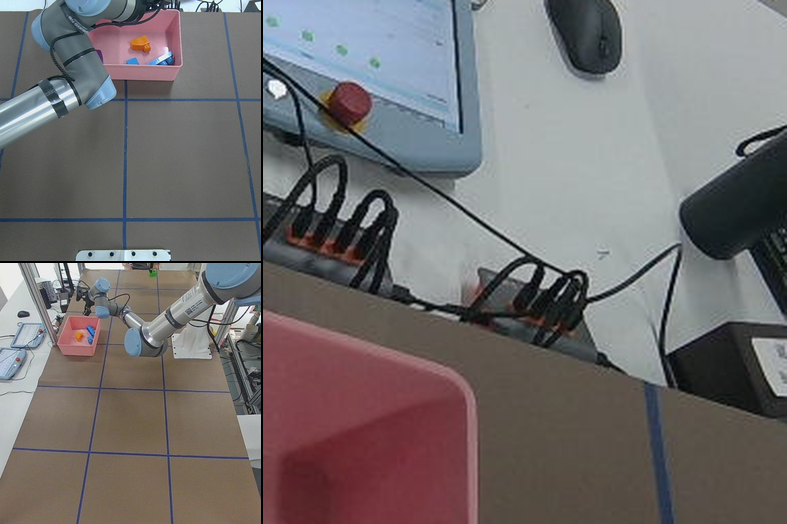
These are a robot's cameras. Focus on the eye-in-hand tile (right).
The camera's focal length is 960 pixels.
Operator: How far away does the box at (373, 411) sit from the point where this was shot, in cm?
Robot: about 39.7 centimetres
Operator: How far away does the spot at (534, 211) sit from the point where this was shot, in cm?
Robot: about 80.3 centimetres
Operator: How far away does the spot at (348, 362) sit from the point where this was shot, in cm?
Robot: about 36.4 centimetres
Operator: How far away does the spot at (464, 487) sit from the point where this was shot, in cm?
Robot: about 36.3 centimetres
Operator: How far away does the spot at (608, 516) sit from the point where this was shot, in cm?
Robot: about 53.9 centimetres
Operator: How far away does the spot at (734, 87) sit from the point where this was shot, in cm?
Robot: about 113.2 centimetres
